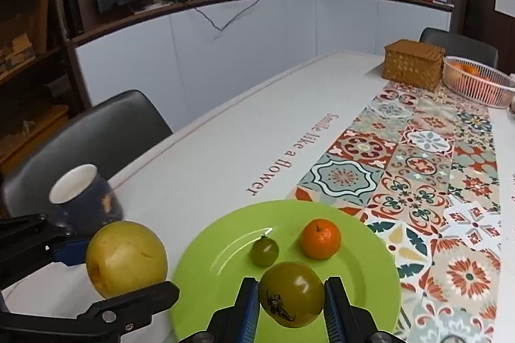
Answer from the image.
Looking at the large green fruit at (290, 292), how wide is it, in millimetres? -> About 29 mm across.
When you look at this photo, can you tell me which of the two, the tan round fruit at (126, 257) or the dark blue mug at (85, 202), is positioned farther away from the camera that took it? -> The more distant is the dark blue mug.
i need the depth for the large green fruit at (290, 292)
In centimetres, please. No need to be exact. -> Somewhere near 11 cm.
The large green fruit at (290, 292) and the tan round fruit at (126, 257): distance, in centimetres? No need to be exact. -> Around 9 cm, point to point.
